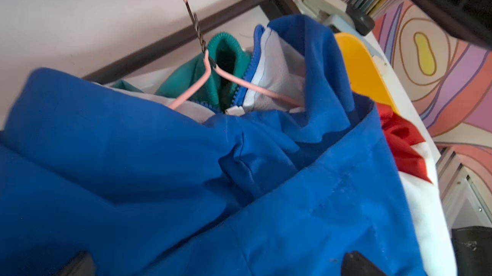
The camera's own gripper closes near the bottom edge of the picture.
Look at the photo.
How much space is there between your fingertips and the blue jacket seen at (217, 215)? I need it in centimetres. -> 4.1 centimetres
